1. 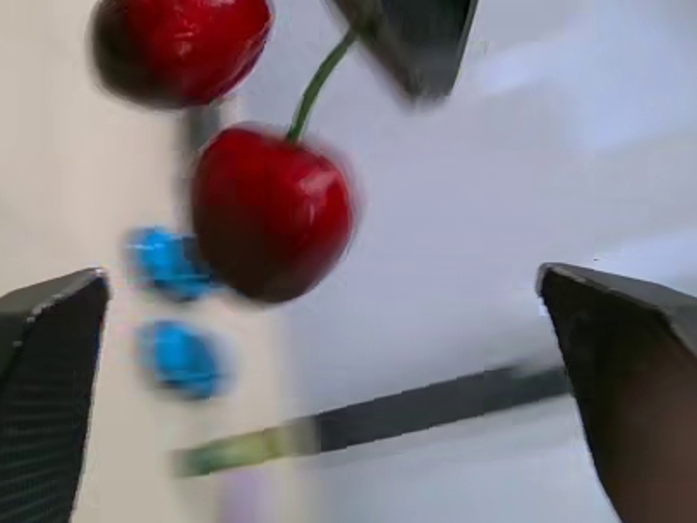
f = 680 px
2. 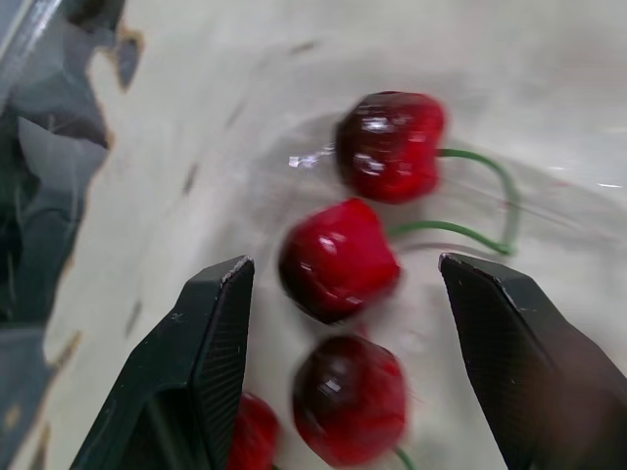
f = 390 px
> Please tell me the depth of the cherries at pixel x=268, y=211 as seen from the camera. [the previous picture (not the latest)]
I'd say 10.2 centimeters.
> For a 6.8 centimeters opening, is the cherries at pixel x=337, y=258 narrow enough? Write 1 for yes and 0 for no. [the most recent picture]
1
